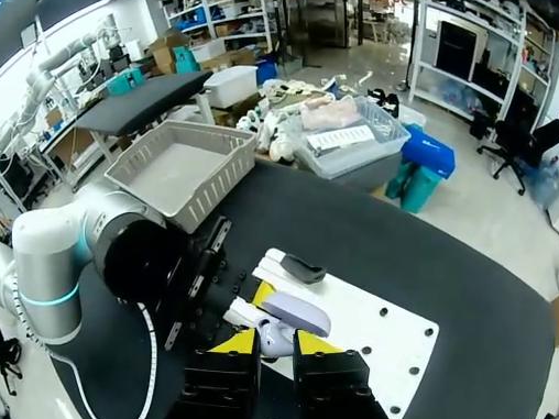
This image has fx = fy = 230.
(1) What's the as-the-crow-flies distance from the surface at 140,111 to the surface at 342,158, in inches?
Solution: 40.6 inches
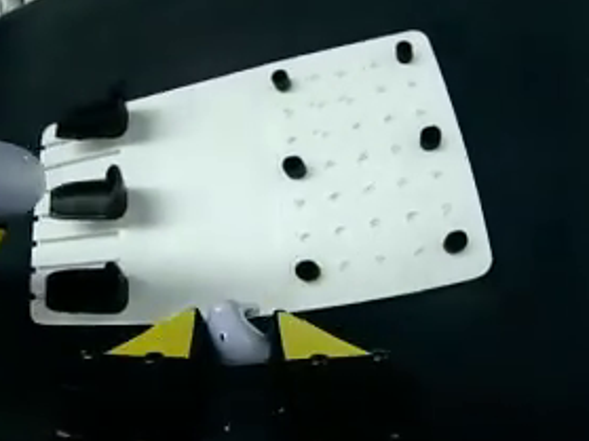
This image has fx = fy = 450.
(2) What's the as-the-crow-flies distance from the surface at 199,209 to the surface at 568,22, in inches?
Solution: 11.3 inches
